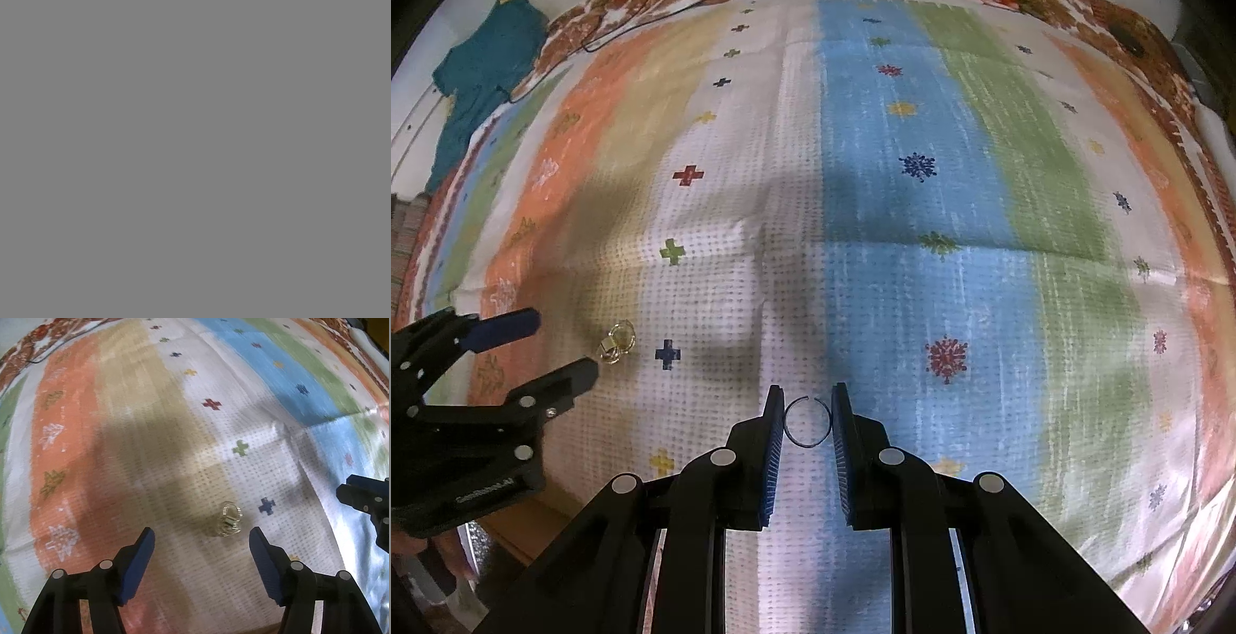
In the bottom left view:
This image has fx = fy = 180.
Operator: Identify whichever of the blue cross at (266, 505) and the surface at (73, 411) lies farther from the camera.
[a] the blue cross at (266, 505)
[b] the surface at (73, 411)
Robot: b
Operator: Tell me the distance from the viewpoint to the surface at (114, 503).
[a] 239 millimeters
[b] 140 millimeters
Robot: b
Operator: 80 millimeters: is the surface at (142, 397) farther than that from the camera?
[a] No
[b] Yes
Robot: b
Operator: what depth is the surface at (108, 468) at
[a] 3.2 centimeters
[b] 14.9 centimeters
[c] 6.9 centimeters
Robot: b
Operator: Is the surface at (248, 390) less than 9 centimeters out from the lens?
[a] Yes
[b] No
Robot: b
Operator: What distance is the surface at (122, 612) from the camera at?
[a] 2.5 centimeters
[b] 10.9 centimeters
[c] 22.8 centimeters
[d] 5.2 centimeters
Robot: b
